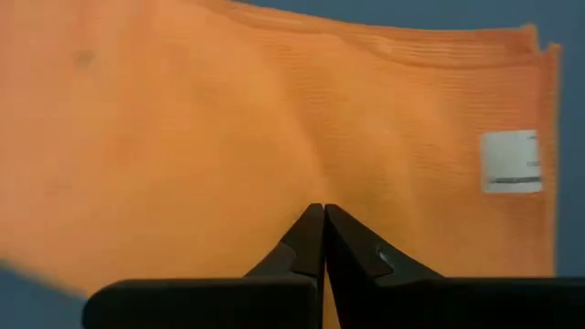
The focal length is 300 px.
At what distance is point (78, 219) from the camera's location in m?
0.133

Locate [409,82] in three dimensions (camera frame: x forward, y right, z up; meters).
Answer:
(0.141, 0.055, 0.040)

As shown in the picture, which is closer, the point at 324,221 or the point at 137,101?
the point at 324,221

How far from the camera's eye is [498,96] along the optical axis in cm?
13.7

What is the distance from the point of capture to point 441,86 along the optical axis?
140 millimetres

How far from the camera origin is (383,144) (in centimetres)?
13.3

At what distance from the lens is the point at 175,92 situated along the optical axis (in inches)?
5.71

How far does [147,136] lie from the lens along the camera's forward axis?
0.142 metres

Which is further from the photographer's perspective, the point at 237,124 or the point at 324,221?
the point at 237,124

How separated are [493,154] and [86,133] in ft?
0.625

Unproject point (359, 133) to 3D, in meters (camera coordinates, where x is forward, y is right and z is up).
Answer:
(0.134, 0.029, 0.015)

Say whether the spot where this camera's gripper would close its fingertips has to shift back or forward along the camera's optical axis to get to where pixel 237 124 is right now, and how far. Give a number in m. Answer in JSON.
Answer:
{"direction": "forward", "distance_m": 0.031}

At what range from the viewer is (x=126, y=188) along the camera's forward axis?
0.447ft

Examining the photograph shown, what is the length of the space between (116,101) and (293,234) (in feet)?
0.396

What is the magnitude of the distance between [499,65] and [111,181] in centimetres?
19.2

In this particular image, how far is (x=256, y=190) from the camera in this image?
0.135 metres

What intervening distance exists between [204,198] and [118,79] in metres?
0.076

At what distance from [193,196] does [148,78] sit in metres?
0.065

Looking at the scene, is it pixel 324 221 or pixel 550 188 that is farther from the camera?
pixel 550 188

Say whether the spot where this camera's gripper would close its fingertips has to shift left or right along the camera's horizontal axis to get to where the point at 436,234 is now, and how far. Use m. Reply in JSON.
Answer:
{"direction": "right", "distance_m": 0.051}

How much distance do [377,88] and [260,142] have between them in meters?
0.061

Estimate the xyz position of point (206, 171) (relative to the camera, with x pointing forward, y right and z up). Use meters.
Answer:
(0.137, -0.041, -0.002)

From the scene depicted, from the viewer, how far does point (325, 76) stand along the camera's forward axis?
0.142 meters

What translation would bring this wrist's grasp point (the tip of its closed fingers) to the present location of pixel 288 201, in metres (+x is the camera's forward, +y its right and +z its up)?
(0.023, -0.013, 0.004)

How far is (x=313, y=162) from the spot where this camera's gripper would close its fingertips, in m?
0.033
